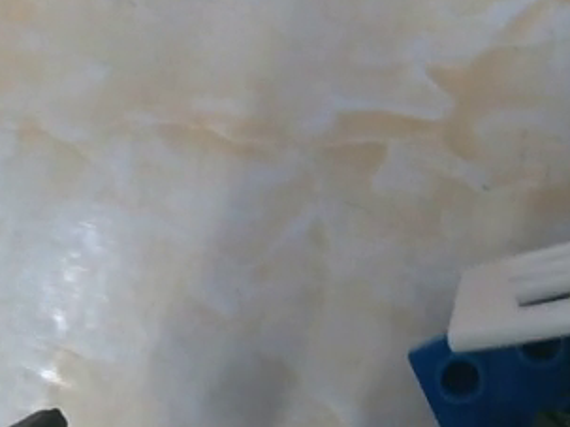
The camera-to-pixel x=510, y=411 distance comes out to 14.9 cm.
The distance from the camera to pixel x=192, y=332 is 17.7 cm.
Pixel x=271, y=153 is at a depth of 17.5 cm.
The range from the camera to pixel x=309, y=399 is 17.0 cm.
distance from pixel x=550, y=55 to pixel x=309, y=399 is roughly 8.5 cm
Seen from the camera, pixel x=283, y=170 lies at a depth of 17.4 cm.
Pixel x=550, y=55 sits 16.2 cm from the camera.
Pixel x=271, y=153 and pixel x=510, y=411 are 7.2 cm apart.
